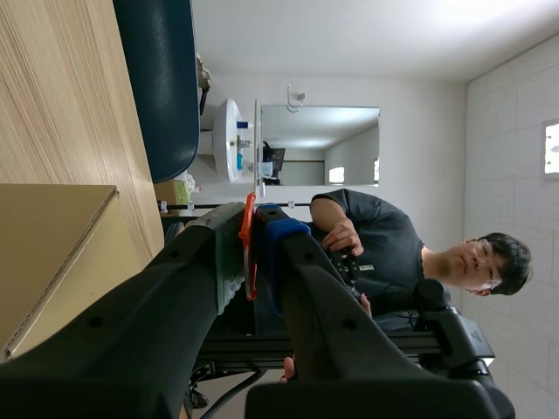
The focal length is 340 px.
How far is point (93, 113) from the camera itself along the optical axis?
364 mm

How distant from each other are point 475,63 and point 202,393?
257.5 centimetres

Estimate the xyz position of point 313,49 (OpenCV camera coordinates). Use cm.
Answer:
(18.3, -101.8, 218.6)

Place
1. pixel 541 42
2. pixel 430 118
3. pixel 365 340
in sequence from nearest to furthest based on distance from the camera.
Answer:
pixel 365 340
pixel 541 42
pixel 430 118

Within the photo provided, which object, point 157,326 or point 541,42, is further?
point 541,42

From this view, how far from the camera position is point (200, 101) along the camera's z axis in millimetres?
2482

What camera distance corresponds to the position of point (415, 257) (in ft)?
3.75

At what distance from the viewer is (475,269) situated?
1.00m

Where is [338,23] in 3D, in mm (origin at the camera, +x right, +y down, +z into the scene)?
(296, -1016, 1866)

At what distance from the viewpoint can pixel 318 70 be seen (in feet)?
8.25

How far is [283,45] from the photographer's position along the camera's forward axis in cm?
215.2

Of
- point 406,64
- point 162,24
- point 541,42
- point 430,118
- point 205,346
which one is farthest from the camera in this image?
point 430,118

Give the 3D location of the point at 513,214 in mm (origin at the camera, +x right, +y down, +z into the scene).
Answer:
(1499, 44, 2219)

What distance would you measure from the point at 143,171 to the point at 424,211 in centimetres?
259.5

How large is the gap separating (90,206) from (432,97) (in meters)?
2.95

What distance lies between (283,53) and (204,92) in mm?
614

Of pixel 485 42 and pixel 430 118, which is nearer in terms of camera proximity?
pixel 485 42

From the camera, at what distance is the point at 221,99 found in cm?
263.4

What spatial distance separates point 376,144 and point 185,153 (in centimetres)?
236.1

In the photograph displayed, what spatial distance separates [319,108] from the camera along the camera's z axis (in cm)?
268.3

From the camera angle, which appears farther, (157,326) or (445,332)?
(445,332)

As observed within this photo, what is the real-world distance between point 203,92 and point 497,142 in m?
2.09

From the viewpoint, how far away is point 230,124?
2371 millimetres
